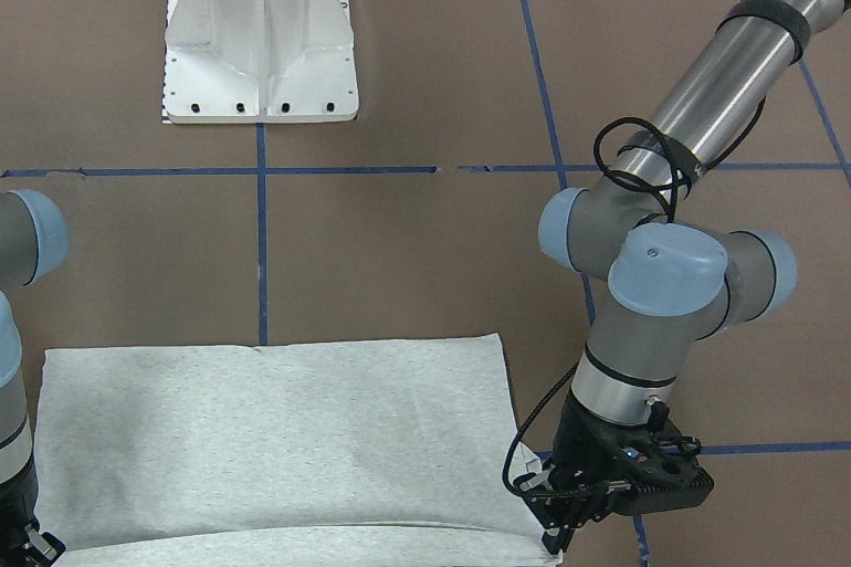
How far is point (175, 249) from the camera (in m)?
0.945
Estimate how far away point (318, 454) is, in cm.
83.3
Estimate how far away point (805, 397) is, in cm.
89.9
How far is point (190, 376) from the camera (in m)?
0.859
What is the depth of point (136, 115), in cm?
102.5
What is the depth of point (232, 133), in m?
1.019
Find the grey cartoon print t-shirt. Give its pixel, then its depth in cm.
(209, 510), 80.4 cm
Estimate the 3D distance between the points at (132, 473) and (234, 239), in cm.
32.4
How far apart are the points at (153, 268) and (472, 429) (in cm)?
42.7
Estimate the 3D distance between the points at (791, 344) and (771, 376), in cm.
5.5
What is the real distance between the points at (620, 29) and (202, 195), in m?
0.679
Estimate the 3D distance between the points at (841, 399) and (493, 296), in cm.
42.1
